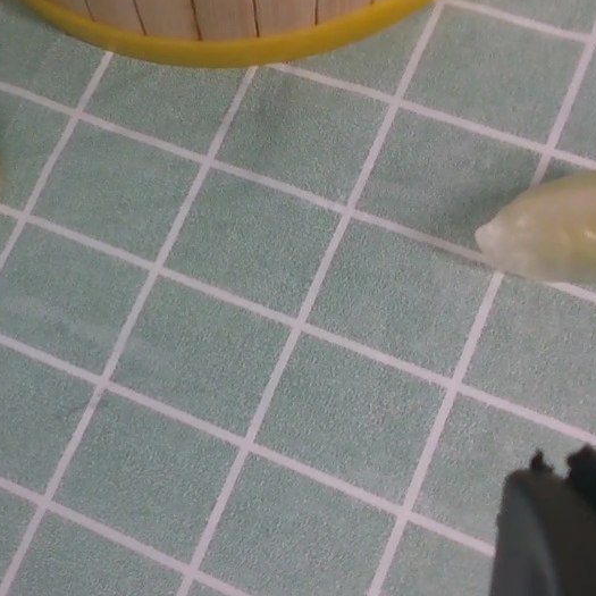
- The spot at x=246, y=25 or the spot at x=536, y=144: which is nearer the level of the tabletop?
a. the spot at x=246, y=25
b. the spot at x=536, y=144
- b
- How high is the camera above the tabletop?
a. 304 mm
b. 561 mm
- a
